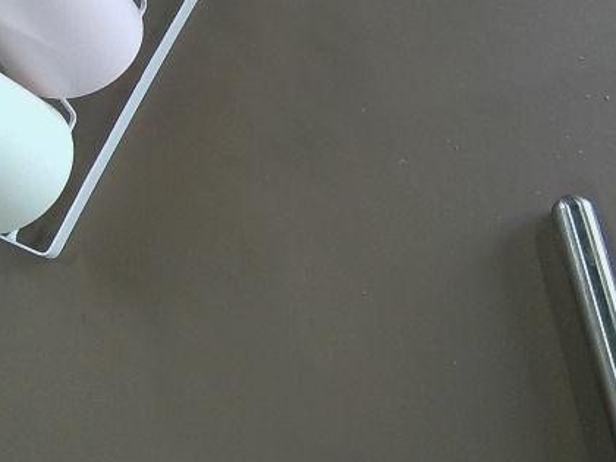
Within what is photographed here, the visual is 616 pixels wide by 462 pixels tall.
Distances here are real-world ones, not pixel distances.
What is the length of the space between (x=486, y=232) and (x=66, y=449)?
0.895 feet

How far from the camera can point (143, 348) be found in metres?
0.40

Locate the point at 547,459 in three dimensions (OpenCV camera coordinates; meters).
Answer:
(0.134, 0.127, 0.387)

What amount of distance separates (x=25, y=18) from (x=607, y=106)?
340 millimetres

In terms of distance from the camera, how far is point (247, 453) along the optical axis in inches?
15.40

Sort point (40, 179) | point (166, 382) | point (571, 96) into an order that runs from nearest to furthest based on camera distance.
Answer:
point (40, 179) < point (166, 382) < point (571, 96)

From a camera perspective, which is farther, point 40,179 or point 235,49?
point 235,49

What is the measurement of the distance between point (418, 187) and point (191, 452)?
0.667ft

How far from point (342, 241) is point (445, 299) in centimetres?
7.0

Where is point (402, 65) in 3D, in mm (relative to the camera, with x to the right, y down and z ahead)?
(61, -107, 434)

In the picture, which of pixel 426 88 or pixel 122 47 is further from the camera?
pixel 426 88

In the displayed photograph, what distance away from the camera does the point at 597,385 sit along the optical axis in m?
0.39

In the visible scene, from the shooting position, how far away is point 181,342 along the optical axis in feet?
1.32

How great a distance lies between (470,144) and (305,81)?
0.11 meters

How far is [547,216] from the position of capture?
16.29 inches

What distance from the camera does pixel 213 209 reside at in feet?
1.37

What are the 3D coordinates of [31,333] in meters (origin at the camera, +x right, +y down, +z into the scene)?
(-0.162, 0.060, 0.406)

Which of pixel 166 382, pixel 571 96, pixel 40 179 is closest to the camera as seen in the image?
pixel 40 179

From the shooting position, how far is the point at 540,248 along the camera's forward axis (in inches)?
16.14

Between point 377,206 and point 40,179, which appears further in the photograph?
point 377,206

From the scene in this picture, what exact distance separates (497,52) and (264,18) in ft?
0.50

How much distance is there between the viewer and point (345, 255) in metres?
0.41

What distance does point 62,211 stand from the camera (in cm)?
41.8
